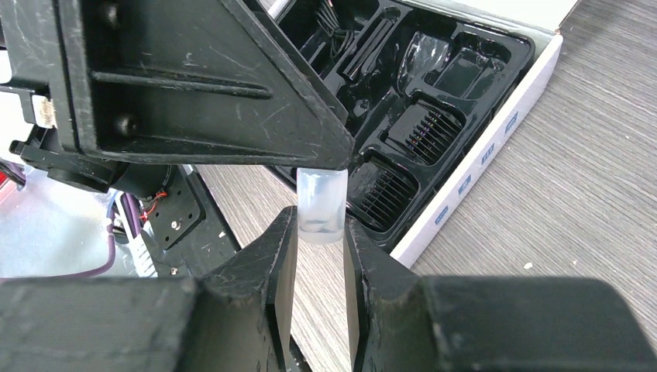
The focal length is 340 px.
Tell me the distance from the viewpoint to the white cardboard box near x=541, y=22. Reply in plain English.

I'd say 23.6 cm.

